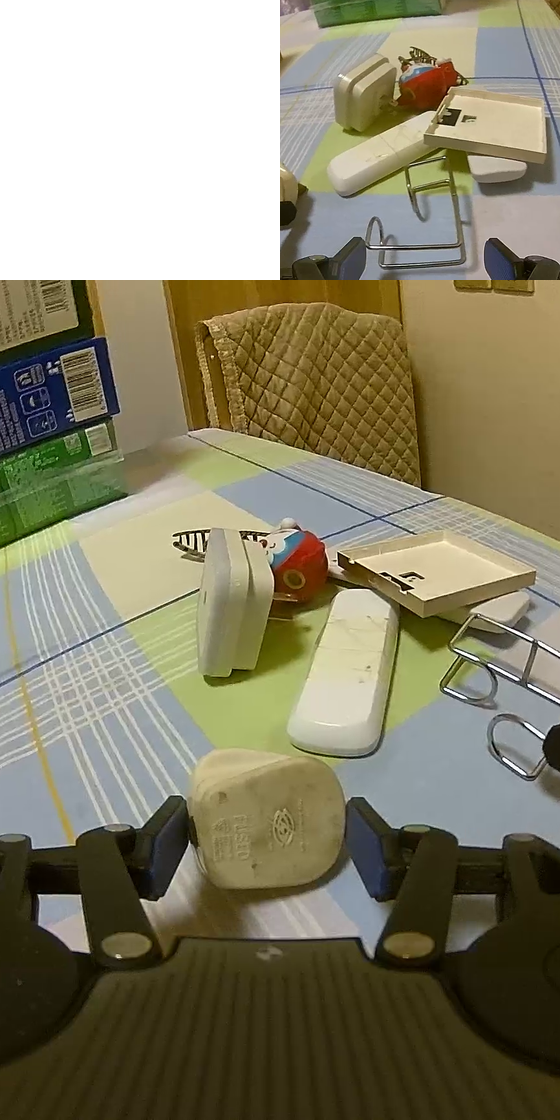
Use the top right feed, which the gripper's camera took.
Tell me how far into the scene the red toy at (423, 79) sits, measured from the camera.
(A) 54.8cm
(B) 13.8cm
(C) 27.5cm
(C)

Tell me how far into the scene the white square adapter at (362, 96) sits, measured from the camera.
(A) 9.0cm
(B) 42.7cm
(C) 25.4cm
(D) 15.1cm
(C)

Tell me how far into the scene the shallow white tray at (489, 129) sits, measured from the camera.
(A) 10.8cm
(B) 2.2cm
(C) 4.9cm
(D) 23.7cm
(D)

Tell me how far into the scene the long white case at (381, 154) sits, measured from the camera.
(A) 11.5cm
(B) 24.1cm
(B)

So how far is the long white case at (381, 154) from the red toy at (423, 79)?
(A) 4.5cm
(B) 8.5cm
(B)

